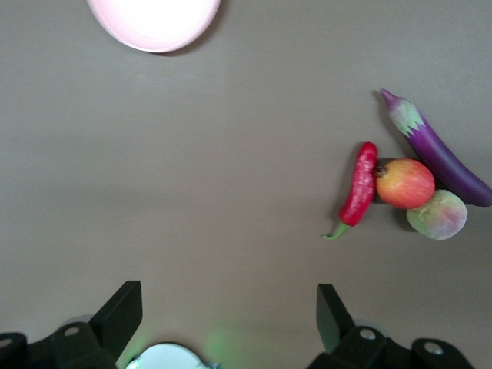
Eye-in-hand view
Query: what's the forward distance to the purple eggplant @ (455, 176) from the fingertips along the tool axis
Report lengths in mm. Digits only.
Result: 284
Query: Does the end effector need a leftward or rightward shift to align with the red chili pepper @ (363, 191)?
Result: right
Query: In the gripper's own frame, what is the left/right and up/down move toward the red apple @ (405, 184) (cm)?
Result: right: 23.3, then up: 4.5
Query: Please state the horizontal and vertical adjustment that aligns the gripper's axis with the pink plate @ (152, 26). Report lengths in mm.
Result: left: 134, then up: 279
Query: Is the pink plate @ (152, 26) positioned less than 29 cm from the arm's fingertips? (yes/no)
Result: No.
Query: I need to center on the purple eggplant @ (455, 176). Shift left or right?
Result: right
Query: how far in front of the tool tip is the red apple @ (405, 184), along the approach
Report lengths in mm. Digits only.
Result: 261
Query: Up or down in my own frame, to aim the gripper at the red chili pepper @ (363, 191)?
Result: up
